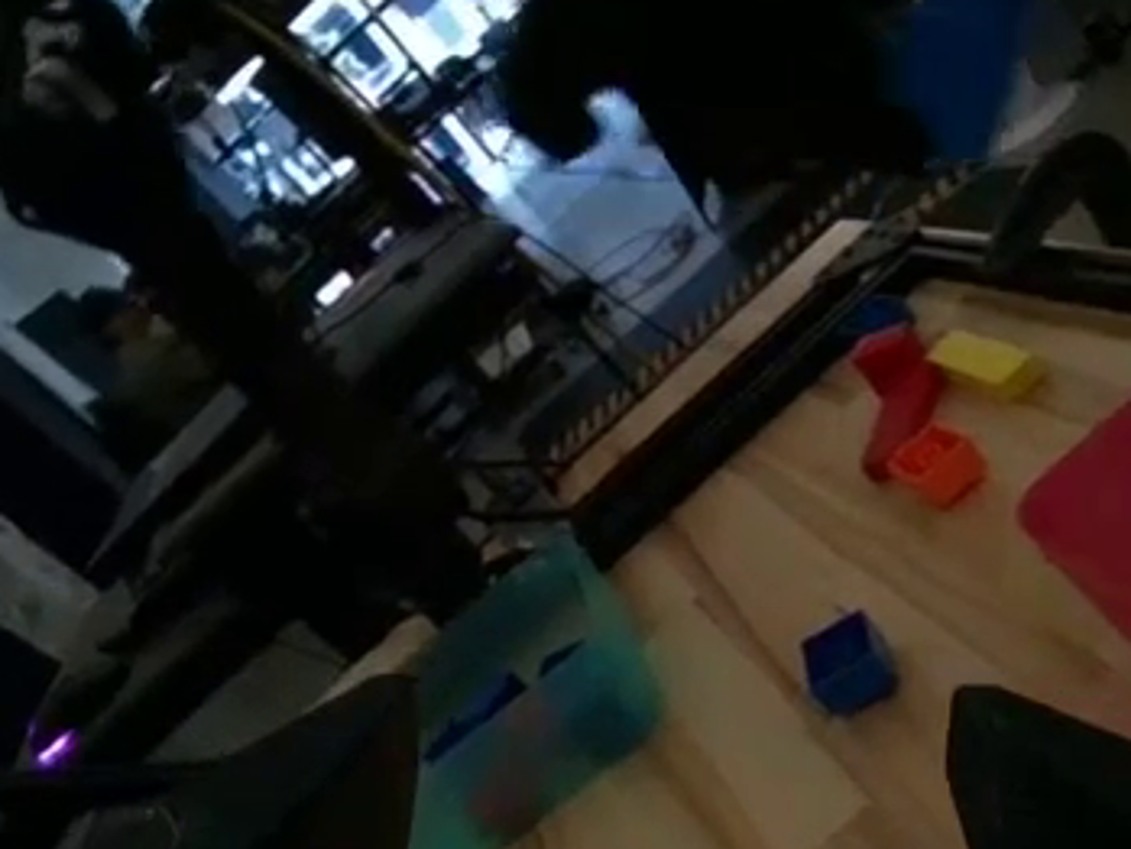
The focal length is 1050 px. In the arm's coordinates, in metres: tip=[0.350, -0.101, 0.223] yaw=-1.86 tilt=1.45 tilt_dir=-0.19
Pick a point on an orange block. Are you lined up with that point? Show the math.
Orange block: at (934, 465)
Going straight down, the gripper lands: below the image
Gap right in the image ≈ 0.026 m
Gap up in the image ≈ 0.362 m
Image right, in the arm's axes = (cos(yaw), sin(yaw)) = (cos(-1.86), sin(-1.86)) = (-0.285, -0.958)
Image up, in the arm's axes = (-sin(yaw), cos(yaw)) = (0.958, -0.285)
Move = gap right × image right + gap up × image up = 0.026 × (-0.285, -0.958) + 0.362 × (0.958, -0.285) = (0.339, -0.128) m
Target = tip + move = (0.350, -0.101) + (0.339, -0.128) = (0.689, -0.229) m
Distance to move = √(0.339² + (-0.128)²) = 0.362 m
Lined up (within 0.02 m)? 0.362 ≥ 0.02, so no
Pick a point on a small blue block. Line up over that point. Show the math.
Small blue block: at (850, 665)
Going straight down, the gripper lands: below the image
Gap right in the image ≈ -0.046 m
Gap up in the image ≈ 0.267 m
Image right, in the arm's axes = (cos(yaw), sin(yaw)) = (cos(-1.86), sin(-1.86)) = (-0.285, -0.958)
Image up, in the arm's axes = (-sin(yaw), cos(yaw)) = (0.958, -0.285)
Move = gap right × image right + gap up × image up = -0.046 × (-0.285, -0.958) + 0.267 × (0.958, -0.285) = (0.269, -0.032) m
Target = tip + move = (0.350, -0.101) + (0.269, -0.032) = (0.619, -0.133) m
Distance to move = √(0.269² + (-0.032)²) = 0.271 m
Lined up to begin with (within 0.02 m)? 0.271 ≥ 0.02, so no
